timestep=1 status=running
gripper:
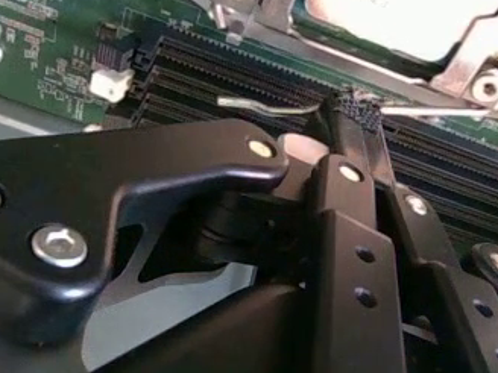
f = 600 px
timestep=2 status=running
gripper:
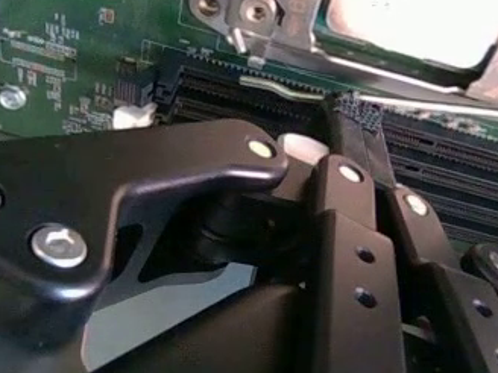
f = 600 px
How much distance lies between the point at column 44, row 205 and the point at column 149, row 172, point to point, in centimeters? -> 1.9 cm.
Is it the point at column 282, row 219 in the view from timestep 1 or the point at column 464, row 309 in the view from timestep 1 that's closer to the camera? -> The point at column 464, row 309 in the view from timestep 1.
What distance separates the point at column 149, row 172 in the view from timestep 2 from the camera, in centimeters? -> 9.4 cm.
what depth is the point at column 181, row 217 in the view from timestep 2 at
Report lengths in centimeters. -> 10.9 cm.
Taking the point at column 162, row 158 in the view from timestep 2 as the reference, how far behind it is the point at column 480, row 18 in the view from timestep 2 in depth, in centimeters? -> 3.2 cm.
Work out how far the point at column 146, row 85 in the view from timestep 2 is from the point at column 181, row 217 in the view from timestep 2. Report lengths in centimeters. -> 5.7 cm.
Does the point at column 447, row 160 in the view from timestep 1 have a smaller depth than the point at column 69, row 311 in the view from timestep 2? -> No.
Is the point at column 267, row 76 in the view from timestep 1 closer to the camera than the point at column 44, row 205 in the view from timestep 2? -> No.
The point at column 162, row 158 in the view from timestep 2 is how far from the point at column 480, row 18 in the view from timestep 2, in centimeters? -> 8.0 cm.
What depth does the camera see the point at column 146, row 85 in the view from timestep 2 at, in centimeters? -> 15.4 cm.
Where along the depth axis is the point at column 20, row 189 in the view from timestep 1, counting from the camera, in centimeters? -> 8.0 cm.
